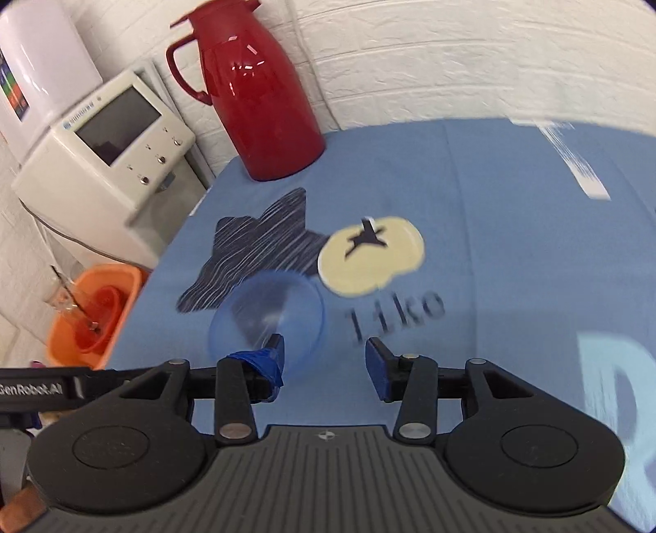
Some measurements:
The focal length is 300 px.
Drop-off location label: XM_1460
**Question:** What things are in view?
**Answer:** In view are a red jug, a translucent blue bowl, a pale yellow flat piece, a white device with a screen, an orange container and a black gripper on a blue cloth.

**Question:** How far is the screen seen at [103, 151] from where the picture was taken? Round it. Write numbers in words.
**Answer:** fourteen inches

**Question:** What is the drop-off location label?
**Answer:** The drop-off location label is XM_1460.

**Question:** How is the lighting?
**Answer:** The scene is brightly and fairly evenly lit.

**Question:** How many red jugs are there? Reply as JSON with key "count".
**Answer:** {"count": 1}

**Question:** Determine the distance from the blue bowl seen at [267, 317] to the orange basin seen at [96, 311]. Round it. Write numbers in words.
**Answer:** twenty-one inches

